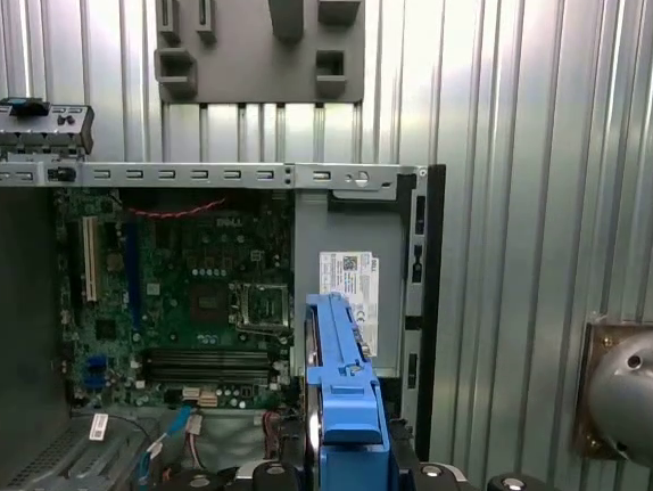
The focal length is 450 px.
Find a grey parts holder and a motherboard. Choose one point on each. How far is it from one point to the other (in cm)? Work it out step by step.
Grey parts holder: at (246, 47), depth ≈ 44.3 cm
Motherboard: at (175, 288), depth ≈ 46.5 cm
Offset in the image plane ≈ 25.1 cm
Depth offset = 46.5 - 44.3 = 2.2 cm
Straight-line distance = √(offset in the image plane² + depth offset²) = √(25.1² + 2.2²) = 25.2 cm
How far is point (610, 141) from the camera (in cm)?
46.1
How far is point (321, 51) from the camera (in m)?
0.408
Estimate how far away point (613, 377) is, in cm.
46.4
